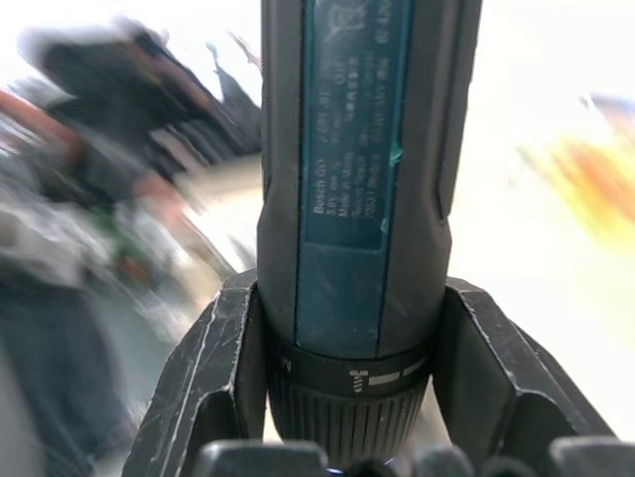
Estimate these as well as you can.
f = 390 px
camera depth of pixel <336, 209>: 6.0 centimetres
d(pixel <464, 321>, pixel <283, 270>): 3.4 centimetres
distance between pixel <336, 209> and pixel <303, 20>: 2.8 centimetres
